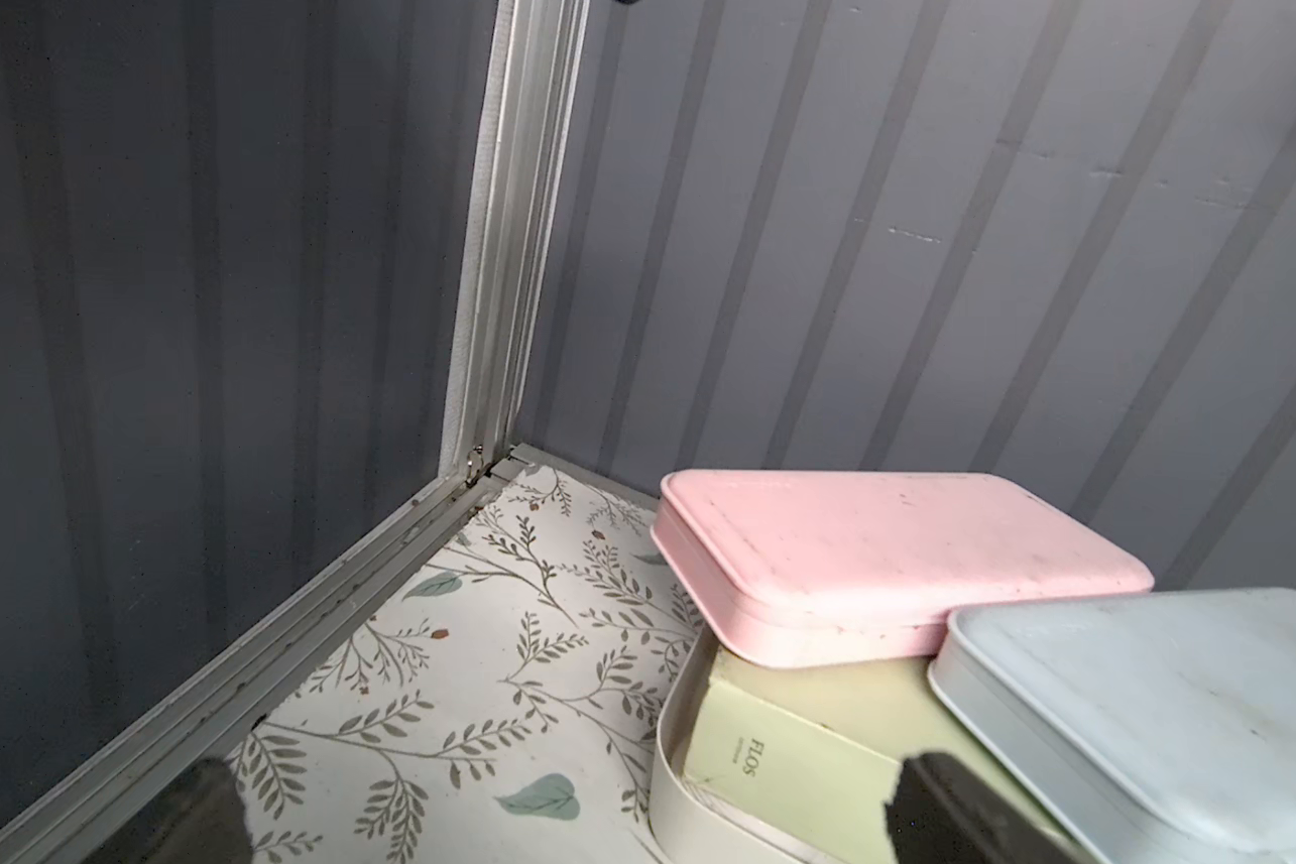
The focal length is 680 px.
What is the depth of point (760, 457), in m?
0.456
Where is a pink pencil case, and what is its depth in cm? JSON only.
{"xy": [887, 565], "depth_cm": 24.3}
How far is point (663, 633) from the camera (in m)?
0.361
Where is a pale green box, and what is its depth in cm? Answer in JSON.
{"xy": [771, 743], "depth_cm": 21.6}
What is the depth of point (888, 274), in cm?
39.3
